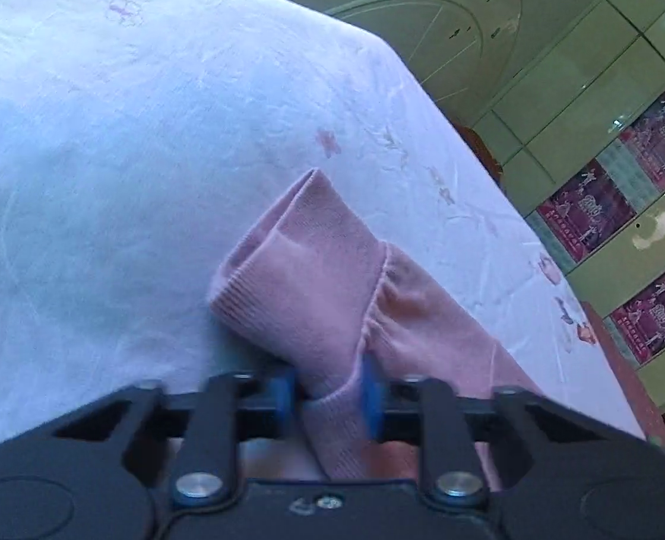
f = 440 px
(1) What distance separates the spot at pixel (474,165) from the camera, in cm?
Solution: 42.2 cm from the camera.
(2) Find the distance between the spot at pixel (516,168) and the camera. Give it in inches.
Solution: Looks like 88.7 in.
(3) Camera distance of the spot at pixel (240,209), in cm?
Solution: Roughly 15.9 cm.
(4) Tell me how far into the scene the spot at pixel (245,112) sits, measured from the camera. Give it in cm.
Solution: The depth is 18.3 cm.
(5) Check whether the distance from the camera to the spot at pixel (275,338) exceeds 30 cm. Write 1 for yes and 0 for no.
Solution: 0
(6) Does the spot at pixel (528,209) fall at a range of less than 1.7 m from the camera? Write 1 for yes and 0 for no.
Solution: 0
